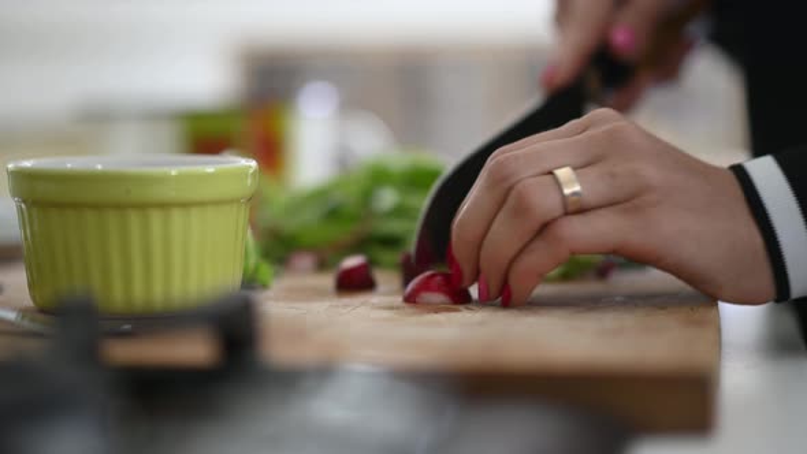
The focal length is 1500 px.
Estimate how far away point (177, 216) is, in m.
0.559
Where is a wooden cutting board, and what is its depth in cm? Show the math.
Pixel: (524, 345)
Edges: (266, 320), (717, 357)
Apparent size = √((717 - 266)² + (357 - 320)²) = 453 px
True size ≈ 15.4 cm
Depth = focal length × true size / apparent size = 1500 × 15.4 / 453 = 51.0 cm
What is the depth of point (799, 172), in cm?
58.1
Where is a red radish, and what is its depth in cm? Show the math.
Pixel: (435, 290)
Edges: (406, 287), (469, 293)
Apparent size = √((469 - 406)² + (293 - 287)²) = 63 px
True size ≈ 2.5 cm
Depth = focal length × true size / apparent size = 1500 × 2.5 / 63 = 59.5 cm
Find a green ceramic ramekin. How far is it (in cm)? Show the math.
Pixel: (131, 229)
Edges: (22, 231), (246, 226)
Apparent size = √((246 - 22)² + (231 - 226)²) = 224 px
True size ≈ 8.3 cm
Depth = focal length × true size / apparent size = 1500 × 8.3 / 224 = 55.6 cm
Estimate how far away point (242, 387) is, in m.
0.460
